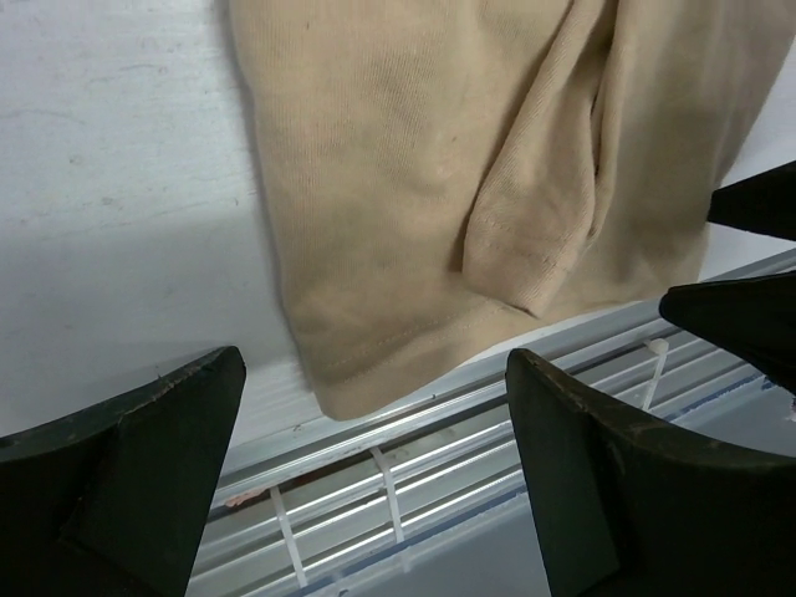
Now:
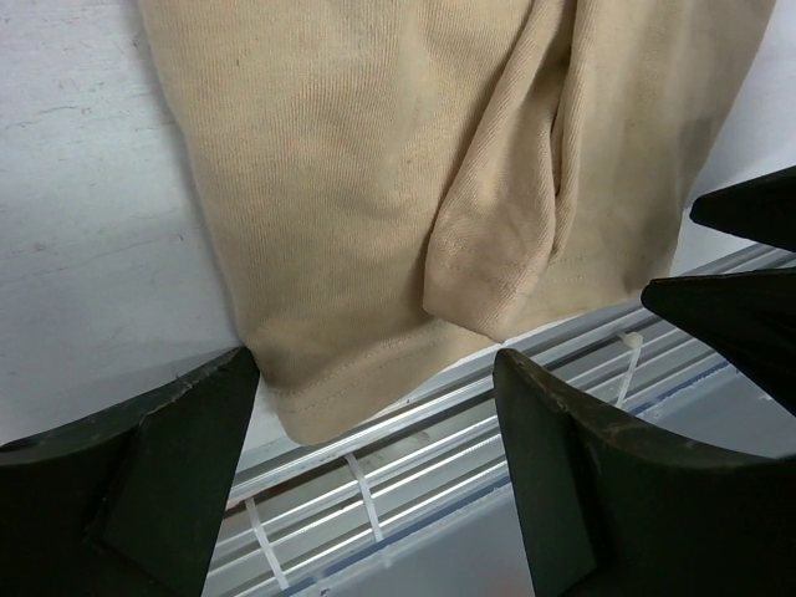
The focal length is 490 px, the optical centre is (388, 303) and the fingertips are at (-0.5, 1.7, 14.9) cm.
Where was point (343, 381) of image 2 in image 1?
[380, 357]
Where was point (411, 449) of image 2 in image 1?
[436, 445]
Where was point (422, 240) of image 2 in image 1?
[461, 221]
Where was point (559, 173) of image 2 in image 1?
[598, 154]
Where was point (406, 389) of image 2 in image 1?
[439, 372]
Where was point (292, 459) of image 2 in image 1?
[318, 449]
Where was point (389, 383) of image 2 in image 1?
[424, 364]
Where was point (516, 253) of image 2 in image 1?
[556, 229]
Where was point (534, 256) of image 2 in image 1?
[574, 232]
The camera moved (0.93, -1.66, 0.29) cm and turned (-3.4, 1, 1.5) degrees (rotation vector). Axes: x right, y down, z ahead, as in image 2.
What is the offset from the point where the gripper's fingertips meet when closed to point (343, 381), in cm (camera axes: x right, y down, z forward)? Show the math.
In image 1: (380, 357)
Lens distortion: small
With the camera's turn undone = (380, 357) rotated by (3.4, -1, -1.5) degrees = (373, 328)
Disparity in y = 328 − 381 = -53 px
Pixels from centre = 328 − 303 = 25 px
Depth = (focal length × move down − pixels from centre × move ahead) ÷ disparity = (490 × (-1.66) − 25 × 0.29) ÷ (-53) = (-813.4 − 7.25) ÷ (-53) = -820.65 ÷ (-53) = 15.5 cm
Right of the camera = (x − centre x) × depth ÷ focal length = (343 − 388) × 15.5 ÷ 490 = -1.4 cm
Down from the camera = (y − centre y) × depth ÷ focal length = (381 − 303) × 15.5 ÷ 490 = 2.5 cm
Offset = (right, down, depth) − fingertips = (-1.4, 2.5, 15.5) − (-0.5, 1.7, 14.9) = (-0.9, 0.8, 0.6) cm
Between the fingers? yes
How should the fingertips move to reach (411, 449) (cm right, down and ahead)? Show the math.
In image 1: (436, 445)
Lens distortion: small
With the camera's turn undone = (436, 445) rotated by (3.4, -1, -1.5) degrees = (430, 413)
Disparity in y = 413 − 449 = -36 px
Pixels from centre = 413 − 303 = 110 px
Depth = (focal length × move down − pixels from centre × move ahead) ÷ disparity = (490 × (-1.66) − 110 × 0.29) ÷ (-36) = (-813.4 − 31.9) ÷ (-36) = -845.3 ÷ (-36) = 23.5 cm
Right of the camera = (x − centre x) × depth ÷ focal length = (411 − 388) × 23.5 ÷ 490 = 1.1 cm
Down from the camera = (y − centre y) × depth ÷ focal length = (449 − 303) × 23.5 ÷ 490 = 7.0 cm
Offset = (right, down, depth) − fingertips = (1.1, 7.0, 23.5) − (-0.5, 1.7, 14.9) = (1.6, 5.3, 8.6) cm
Between the fingers? no
